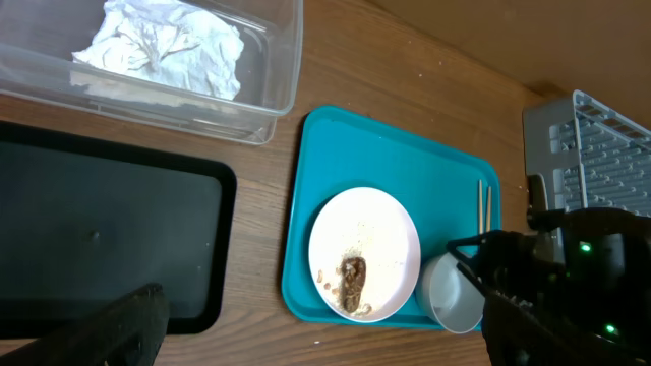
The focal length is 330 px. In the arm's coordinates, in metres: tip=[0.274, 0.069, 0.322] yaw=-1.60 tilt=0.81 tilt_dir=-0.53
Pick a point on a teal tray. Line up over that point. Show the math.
Teal tray: at (360, 153)
Going straight down, the gripper lands at: (198, 270)
Offset right in the image ~ 0.224 m
Offset up in the image ~ 0.179 m
Image right, in the arm's axes = (cos(yaw), sin(yaw)) = (cos(-1.60), sin(-1.60)) = (-0.029, -1.000)
Image up, in the arm's axes = (-sin(yaw), cos(yaw)) = (1.000, -0.029)
Move = offset right * image right + offset up * image up = 0.224 * (-0.029, -1.000) + 0.179 * (1.000, -0.029) = (0.173, -0.229) m
Goal = tip + move = (0.274, 0.069) + (0.173, -0.229) = (0.447, -0.160) m
Length of the move = sqrt(0.173**2 + (-0.229)**2) = 0.287 m
Lined up before moving (within 0.02 m)? 0.287 >= 0.02, so no
